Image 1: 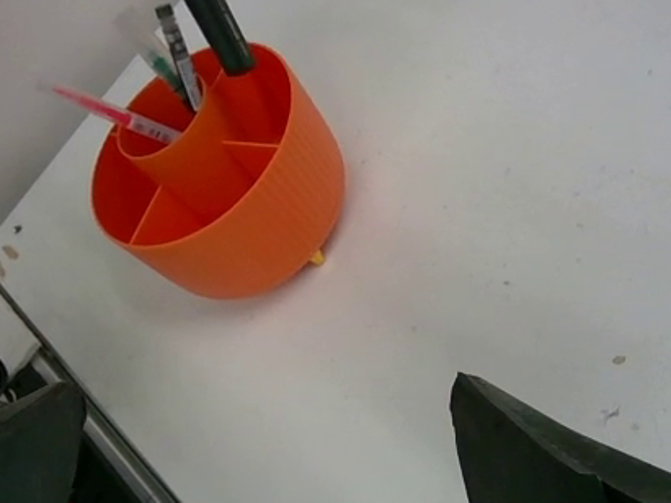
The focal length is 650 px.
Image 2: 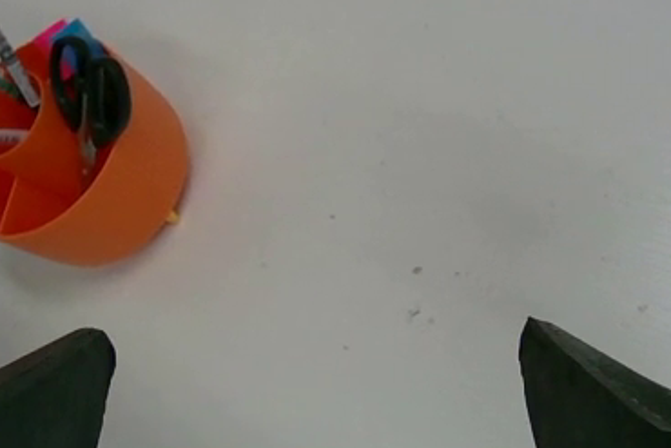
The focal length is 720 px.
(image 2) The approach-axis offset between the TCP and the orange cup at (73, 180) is twenty-six centimetres.
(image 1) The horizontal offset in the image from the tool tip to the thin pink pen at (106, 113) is ten centimetres left.
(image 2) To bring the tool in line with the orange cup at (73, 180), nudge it left.
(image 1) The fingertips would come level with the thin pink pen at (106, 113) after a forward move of twenty-four centimetres.
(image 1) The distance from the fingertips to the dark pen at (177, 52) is twenty-six centimetres.
